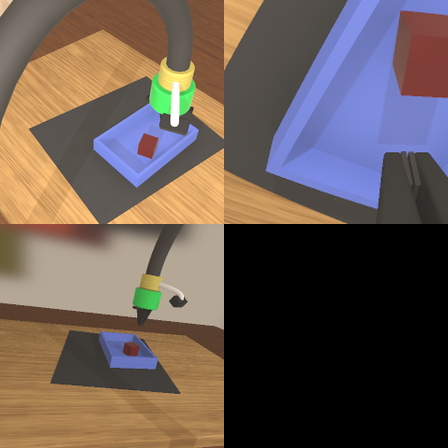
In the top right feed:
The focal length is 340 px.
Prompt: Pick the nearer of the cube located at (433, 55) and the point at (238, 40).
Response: the cube located at (433, 55)

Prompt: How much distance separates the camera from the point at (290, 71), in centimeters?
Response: roughly 20.8 centimeters

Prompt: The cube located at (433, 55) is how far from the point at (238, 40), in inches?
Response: roughly 4.5 inches

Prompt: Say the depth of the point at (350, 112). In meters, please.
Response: roughly 0.223 meters

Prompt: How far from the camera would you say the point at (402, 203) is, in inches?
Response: roughly 3.4 inches

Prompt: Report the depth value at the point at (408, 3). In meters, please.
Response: roughly 0.178 meters

